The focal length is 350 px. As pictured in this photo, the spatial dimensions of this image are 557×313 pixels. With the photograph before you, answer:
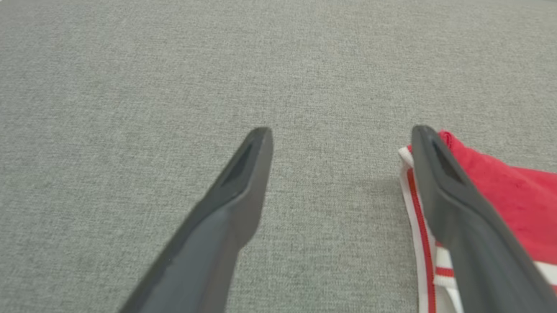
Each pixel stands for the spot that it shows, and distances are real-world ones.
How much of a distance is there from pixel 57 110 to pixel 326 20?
8.44 inches

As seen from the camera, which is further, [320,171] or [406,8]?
[406,8]

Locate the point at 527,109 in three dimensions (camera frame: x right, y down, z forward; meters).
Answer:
(0.183, -0.033, 0.234)

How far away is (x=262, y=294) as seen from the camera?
17.5cm

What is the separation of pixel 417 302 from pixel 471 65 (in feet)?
0.63

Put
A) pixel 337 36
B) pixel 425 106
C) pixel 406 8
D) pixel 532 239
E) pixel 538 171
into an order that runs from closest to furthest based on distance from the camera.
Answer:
pixel 532 239 < pixel 538 171 < pixel 425 106 < pixel 337 36 < pixel 406 8

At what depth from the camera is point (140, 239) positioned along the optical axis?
191 millimetres

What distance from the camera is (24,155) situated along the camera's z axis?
0.729 feet

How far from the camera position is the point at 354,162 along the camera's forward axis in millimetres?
211

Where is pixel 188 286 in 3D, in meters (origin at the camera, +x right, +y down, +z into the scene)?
(-0.016, 0.023, 0.069)

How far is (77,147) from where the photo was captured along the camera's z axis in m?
0.22

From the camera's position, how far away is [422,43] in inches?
11.05

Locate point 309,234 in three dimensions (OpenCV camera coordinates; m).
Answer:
(0.017, 0.040, 0.189)

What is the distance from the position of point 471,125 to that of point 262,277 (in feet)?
0.55

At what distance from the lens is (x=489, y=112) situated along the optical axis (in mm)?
232

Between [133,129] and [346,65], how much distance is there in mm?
155

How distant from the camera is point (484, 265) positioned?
63 millimetres

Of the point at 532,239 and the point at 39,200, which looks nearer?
the point at 532,239

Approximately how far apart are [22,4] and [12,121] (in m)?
0.17

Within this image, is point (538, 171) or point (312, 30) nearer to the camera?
point (538, 171)

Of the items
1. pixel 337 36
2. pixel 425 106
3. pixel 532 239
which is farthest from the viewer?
pixel 337 36

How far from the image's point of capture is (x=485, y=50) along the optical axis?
0.909 ft

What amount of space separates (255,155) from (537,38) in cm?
33.9
